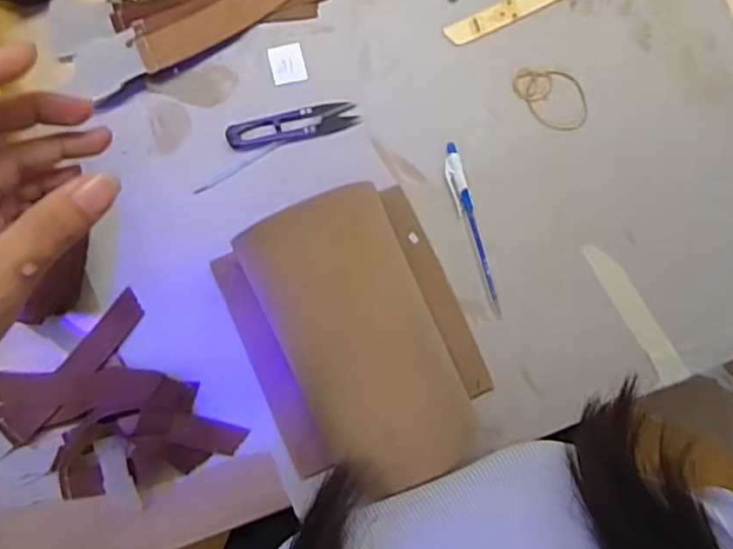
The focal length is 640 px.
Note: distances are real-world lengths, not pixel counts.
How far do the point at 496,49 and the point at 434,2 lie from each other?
0.06 metres

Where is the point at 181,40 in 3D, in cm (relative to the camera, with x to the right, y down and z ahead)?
(-14.0, -17.7, 48.1)

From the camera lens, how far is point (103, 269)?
0.51 m

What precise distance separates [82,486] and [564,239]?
0.43 m

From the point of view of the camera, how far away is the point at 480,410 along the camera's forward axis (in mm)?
497

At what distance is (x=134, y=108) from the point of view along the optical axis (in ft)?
1.63

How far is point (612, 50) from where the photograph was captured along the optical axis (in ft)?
1.62

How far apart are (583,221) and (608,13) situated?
0.525ft

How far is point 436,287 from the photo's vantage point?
49.3 cm

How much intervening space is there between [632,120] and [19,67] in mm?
420

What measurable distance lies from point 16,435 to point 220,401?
16.1 cm

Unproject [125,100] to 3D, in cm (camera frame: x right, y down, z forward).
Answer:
(-18.7, -13.5, 49.3)

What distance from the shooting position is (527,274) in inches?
19.84

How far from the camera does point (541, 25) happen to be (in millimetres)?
493

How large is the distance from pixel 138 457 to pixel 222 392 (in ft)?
0.26

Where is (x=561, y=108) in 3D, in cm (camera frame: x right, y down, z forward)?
(15.0, -12.9, 49.6)

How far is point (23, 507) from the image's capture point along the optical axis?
19.72 inches

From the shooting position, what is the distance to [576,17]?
493mm
